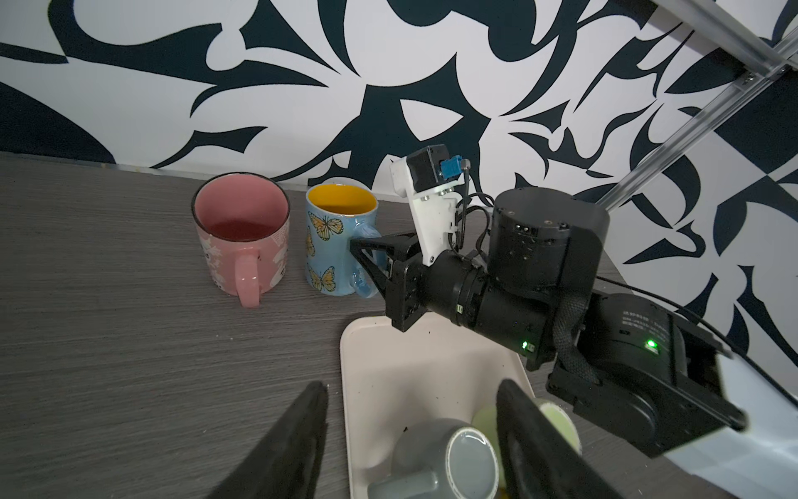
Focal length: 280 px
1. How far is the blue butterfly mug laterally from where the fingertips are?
7.3 cm left
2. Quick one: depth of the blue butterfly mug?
29.7 cm
